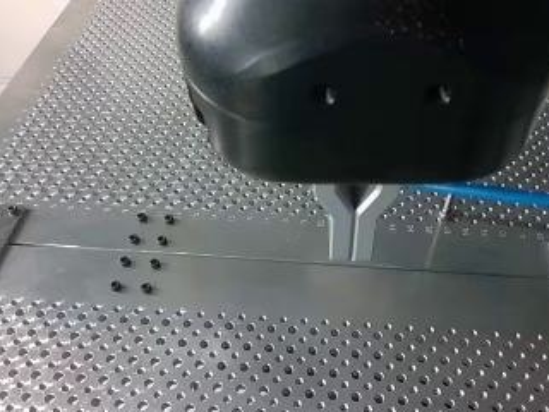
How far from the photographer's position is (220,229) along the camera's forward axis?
0.575 m

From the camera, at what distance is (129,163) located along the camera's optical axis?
651mm

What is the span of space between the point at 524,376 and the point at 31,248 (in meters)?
0.502

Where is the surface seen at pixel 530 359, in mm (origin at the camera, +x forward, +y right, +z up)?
(457, 233, -140)

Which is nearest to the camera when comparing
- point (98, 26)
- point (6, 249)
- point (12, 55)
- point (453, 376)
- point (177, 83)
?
point (453, 376)

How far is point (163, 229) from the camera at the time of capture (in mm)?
578

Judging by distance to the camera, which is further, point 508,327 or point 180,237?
point 180,237

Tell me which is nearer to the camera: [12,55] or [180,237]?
[180,237]

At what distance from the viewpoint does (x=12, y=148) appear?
2.212 feet

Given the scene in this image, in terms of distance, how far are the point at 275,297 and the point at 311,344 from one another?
61 millimetres

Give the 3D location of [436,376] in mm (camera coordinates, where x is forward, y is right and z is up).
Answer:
(450, 144, -152)

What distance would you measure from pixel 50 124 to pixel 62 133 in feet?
0.088

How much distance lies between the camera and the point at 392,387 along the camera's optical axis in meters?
0.449

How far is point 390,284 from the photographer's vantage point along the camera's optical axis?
0.518m

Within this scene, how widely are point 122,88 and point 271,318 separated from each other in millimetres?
429

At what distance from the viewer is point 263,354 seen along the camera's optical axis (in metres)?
0.472

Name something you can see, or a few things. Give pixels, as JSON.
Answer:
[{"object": "cable", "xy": [542, 199]}]

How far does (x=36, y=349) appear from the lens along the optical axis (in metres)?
0.487
